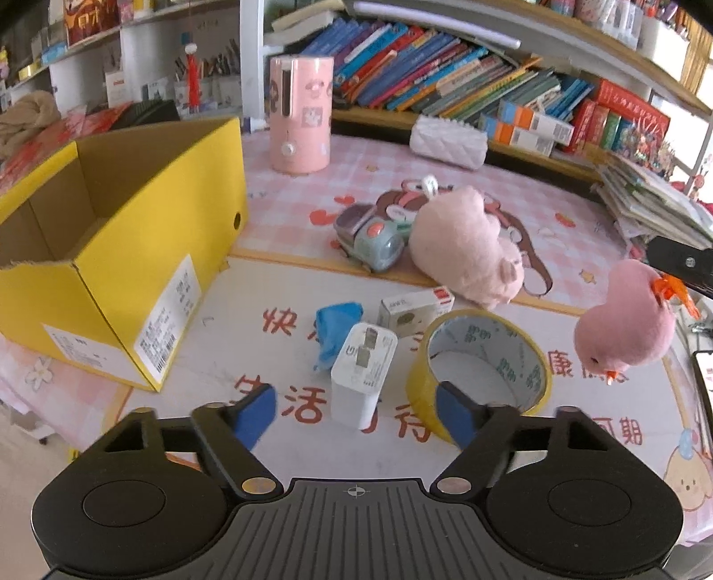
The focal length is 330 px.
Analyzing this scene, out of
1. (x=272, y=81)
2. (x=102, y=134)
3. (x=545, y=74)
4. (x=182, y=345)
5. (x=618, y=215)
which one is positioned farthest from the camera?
(x=545, y=74)

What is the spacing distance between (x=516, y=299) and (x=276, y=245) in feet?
0.768

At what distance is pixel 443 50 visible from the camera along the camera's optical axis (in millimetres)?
458

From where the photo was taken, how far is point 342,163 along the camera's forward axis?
1.483ft

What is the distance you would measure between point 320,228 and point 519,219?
263 millimetres

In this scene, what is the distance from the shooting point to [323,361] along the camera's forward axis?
0.715 feet

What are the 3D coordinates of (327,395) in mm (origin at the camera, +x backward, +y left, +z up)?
(-211, 20, -56)

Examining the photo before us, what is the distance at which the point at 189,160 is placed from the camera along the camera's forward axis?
0.192 meters

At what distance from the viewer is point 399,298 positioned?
0.232m

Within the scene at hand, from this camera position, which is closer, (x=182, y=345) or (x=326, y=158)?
(x=182, y=345)

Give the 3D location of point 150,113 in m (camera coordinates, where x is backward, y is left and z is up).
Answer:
(-0.518, 0.445, 0.414)

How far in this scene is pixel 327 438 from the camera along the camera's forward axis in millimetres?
190

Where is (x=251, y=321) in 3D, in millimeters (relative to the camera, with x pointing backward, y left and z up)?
(-244, 82, -11)

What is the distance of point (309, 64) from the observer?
31.1 centimetres

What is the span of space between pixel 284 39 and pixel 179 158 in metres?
0.485

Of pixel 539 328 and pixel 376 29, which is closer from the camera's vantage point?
pixel 539 328

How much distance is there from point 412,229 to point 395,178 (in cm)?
19.3

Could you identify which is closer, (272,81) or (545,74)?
(272,81)

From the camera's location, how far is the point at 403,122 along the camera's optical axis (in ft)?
1.732

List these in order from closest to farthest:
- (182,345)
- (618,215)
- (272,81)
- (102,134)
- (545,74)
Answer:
(182,345), (102,134), (272,81), (618,215), (545,74)

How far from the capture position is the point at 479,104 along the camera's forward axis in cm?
51.8

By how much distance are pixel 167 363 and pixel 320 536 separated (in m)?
0.202

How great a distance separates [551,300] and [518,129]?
15.14 inches
